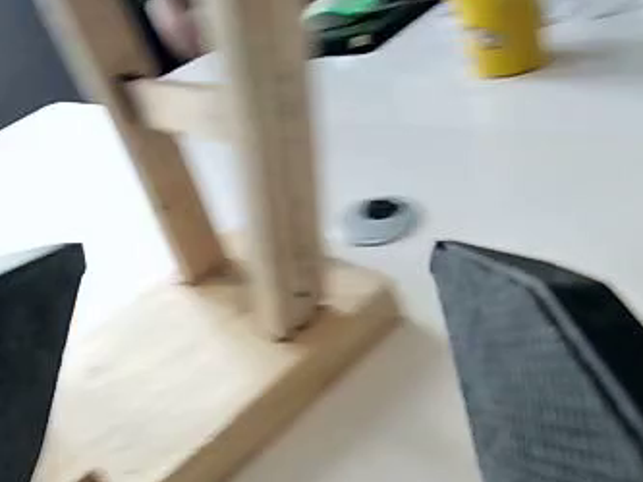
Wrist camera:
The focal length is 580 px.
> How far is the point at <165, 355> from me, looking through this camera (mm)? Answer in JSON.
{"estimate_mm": 292}
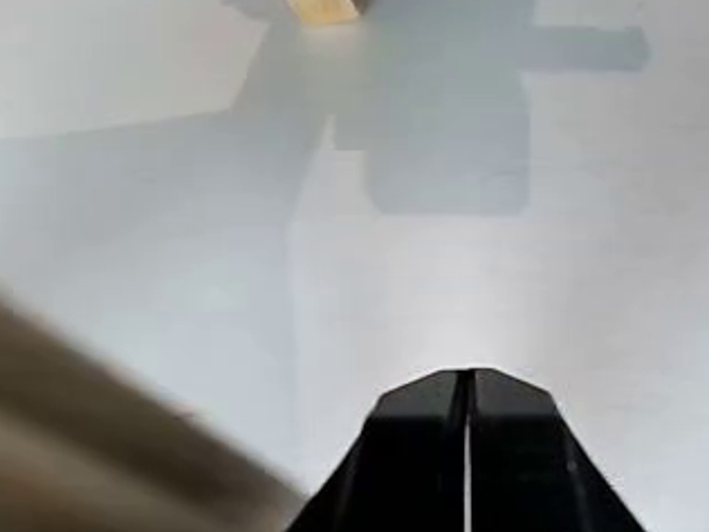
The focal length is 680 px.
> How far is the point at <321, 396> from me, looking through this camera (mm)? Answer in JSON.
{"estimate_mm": 166}
